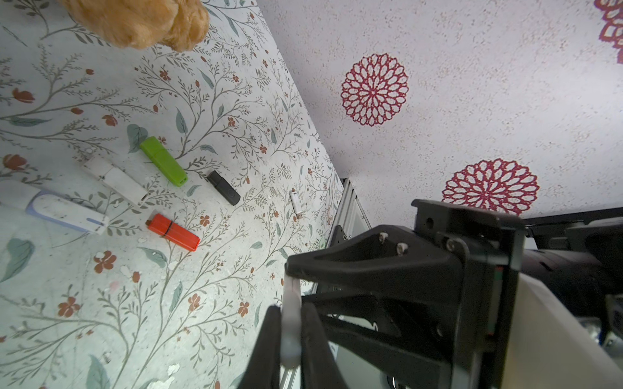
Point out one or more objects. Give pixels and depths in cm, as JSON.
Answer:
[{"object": "white usb drive", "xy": [290, 320], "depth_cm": 7.9}]

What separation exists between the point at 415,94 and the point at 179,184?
609 mm

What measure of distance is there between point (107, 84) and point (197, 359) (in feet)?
0.979

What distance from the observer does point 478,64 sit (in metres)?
0.513

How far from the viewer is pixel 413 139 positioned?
644 mm

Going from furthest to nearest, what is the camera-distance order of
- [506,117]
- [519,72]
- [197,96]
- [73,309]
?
[506,117], [519,72], [197,96], [73,309]

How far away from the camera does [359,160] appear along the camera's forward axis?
0.730 m

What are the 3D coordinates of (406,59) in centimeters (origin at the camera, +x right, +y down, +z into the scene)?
(27.9, -31.6, 54.9)

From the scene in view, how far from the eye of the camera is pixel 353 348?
113 millimetres

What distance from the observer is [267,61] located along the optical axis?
51.4 centimetres

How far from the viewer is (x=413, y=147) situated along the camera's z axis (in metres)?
0.653

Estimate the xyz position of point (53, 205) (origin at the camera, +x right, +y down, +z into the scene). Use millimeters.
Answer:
(-197, 10, 177)

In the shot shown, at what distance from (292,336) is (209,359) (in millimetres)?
243

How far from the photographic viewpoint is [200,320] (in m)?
0.253

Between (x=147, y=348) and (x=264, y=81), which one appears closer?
(x=147, y=348)

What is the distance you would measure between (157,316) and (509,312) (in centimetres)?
27.4

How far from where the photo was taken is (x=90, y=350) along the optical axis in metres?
0.178

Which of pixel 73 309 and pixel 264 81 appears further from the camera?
pixel 264 81
